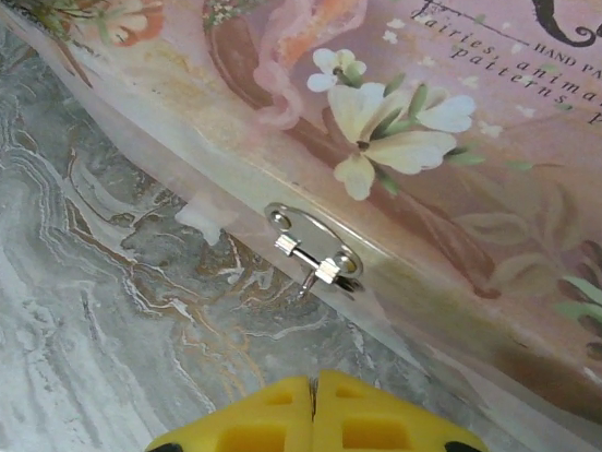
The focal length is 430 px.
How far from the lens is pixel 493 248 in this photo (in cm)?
7.2

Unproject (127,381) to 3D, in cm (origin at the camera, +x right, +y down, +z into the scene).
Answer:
(-6.1, 5.5, 14.9)

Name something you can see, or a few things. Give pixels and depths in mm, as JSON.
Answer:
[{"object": "worktop", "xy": [79, 301], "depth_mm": 162}, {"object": "clasp", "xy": [314, 252], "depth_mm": 97}, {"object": "book", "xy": [481, 116], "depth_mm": 82}]

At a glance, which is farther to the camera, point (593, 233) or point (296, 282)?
point (296, 282)

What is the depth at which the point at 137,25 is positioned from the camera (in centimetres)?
9.7

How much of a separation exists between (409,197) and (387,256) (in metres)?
0.012

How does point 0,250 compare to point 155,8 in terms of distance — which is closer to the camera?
point 155,8

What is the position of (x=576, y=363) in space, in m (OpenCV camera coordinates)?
(0.043, 0.021, 0.064)

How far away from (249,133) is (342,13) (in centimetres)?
3.7

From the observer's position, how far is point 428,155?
0.080 metres

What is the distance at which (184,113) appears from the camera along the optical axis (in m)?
0.087

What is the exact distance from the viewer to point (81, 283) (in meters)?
0.165

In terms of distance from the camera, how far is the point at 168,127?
96 millimetres

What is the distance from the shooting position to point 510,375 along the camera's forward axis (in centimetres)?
8.4

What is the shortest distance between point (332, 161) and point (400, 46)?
32mm

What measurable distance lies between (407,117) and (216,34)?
0.046 meters

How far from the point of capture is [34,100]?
0.202 meters

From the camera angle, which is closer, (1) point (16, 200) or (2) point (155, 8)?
(2) point (155, 8)
